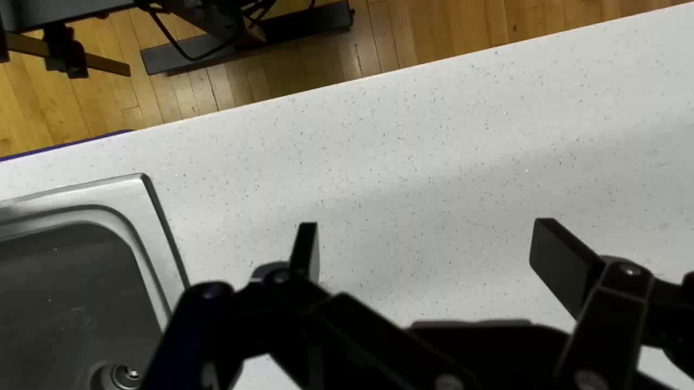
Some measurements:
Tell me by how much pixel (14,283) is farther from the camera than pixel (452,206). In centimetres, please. 13.4 cm.
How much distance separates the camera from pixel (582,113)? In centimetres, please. 41.7 cm.
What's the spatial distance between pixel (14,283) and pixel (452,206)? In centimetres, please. 62.0 cm.
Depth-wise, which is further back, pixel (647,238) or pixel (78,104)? Pixel (78,104).
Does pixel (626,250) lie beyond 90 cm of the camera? No.
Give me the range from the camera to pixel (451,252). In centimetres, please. 44.4 cm.
